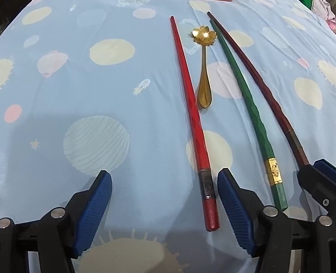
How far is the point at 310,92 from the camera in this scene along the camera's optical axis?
0.19 m

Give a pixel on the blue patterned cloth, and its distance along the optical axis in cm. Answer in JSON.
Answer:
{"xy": [31, 102], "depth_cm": 14.6}

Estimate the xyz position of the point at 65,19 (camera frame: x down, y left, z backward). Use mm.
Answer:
(-156, 139, -214)

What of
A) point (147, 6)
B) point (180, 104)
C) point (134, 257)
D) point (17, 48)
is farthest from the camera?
point (147, 6)

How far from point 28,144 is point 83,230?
9.7 cm

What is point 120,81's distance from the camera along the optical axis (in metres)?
0.17

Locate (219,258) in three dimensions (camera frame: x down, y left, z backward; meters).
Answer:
(0.075, -0.031, -0.104)

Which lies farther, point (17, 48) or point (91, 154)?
point (17, 48)

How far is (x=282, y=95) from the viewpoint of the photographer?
17.7cm

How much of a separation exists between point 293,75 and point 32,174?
0.900 feet

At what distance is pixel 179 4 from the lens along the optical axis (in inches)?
9.82

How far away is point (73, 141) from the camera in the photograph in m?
0.13

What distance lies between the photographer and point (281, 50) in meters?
0.22

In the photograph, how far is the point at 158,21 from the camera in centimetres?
22.0

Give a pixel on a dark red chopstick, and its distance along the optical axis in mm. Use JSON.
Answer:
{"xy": [267, 92], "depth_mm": 172}

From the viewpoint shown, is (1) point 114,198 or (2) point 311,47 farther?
(2) point 311,47

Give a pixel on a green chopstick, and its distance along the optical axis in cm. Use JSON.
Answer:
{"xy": [253, 111], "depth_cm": 15.8}

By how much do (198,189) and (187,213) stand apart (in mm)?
17

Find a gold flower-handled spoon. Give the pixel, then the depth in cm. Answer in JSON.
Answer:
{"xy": [203, 69], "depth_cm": 18.3}

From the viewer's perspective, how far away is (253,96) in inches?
6.74

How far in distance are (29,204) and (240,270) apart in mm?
142
